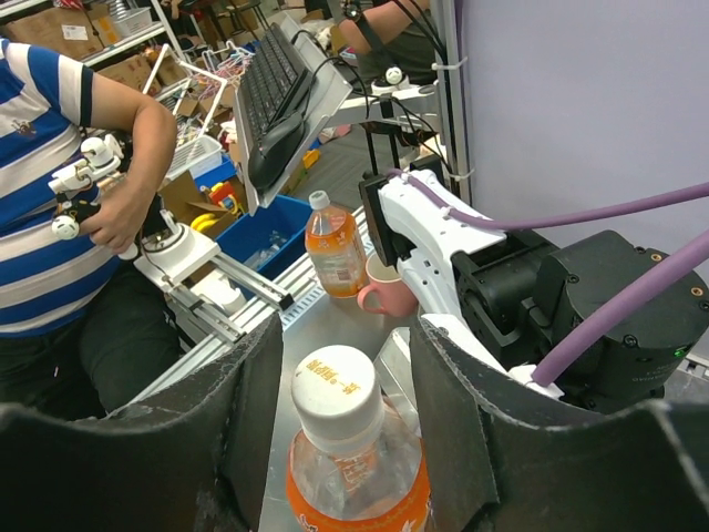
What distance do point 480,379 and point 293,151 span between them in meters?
0.462

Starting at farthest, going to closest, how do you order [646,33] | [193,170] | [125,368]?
[193,170]
[125,368]
[646,33]

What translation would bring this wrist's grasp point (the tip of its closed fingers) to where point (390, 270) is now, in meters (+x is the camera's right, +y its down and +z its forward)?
(0.065, -0.014, 0.568)

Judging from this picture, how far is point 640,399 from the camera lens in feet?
0.686

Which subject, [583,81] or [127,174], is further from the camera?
[127,174]

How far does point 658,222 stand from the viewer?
537mm

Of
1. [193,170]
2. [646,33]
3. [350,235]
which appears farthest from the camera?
[193,170]

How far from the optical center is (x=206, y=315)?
2.749 ft

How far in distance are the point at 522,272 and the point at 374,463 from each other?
0.594 feet

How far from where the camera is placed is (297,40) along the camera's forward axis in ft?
2.117

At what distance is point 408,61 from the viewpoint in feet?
4.324

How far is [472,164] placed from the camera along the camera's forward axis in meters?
0.686

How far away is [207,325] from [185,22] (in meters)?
4.220

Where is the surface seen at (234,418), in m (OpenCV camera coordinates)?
(-0.023, 0.030, 0.085)

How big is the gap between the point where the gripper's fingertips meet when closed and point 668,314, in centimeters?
13.6

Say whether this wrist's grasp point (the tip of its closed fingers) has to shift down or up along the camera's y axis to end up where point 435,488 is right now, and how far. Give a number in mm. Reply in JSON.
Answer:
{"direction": "down", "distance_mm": 34}

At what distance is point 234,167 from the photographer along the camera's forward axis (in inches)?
99.75

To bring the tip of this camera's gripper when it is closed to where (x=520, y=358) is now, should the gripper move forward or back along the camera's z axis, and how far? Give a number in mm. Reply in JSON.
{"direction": "forward", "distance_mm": 120}

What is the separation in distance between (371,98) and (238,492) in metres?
0.653

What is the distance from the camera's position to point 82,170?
30.96 inches

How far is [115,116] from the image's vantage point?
0.898 m

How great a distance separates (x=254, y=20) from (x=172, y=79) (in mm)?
1749

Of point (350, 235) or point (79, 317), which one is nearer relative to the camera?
point (350, 235)

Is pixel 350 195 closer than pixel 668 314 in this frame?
No

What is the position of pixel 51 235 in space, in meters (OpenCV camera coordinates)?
(-0.575, -0.060, 0.819)

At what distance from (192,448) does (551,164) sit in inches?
24.77

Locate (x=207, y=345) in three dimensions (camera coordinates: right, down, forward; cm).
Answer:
(-27.0, 14.6, 80.7)
